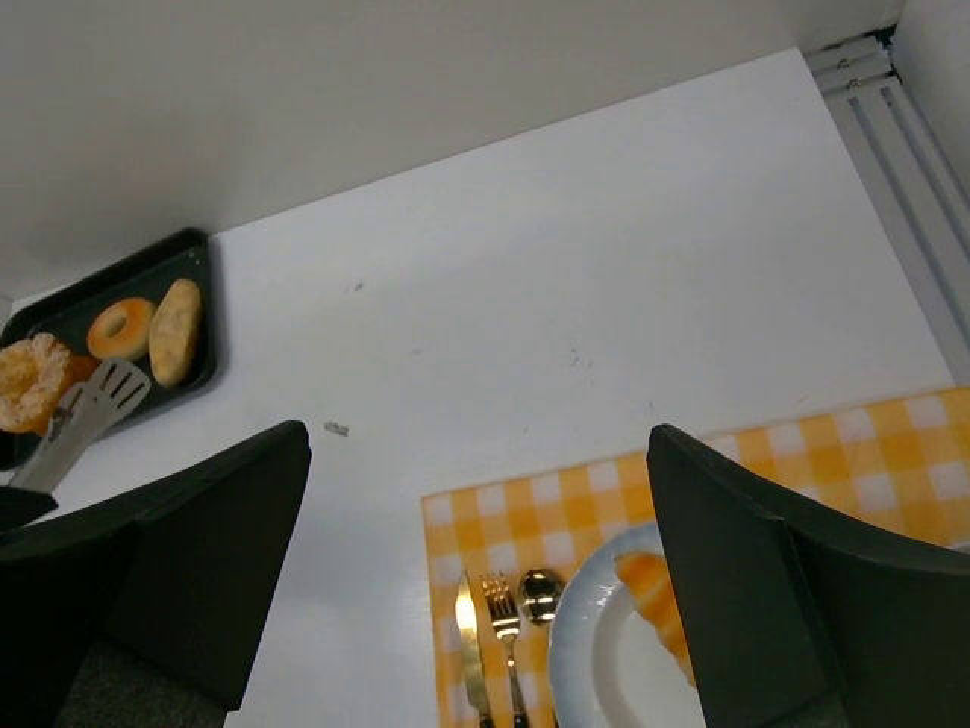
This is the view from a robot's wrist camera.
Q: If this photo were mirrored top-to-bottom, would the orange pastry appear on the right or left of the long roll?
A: Left
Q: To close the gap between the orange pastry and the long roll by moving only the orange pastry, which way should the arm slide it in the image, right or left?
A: Right
